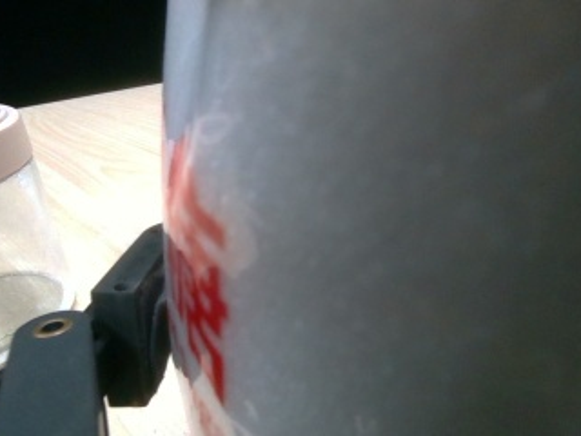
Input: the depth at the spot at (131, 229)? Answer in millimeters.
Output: About 254 millimeters.
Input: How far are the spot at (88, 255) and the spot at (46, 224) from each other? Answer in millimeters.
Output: About 71 millimeters.
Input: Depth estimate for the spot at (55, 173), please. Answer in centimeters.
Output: About 33.7 centimeters.
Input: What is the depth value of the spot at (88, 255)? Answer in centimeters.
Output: About 23.0 centimeters.
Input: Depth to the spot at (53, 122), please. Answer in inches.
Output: About 18.3 inches.
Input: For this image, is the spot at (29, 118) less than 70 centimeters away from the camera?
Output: Yes.
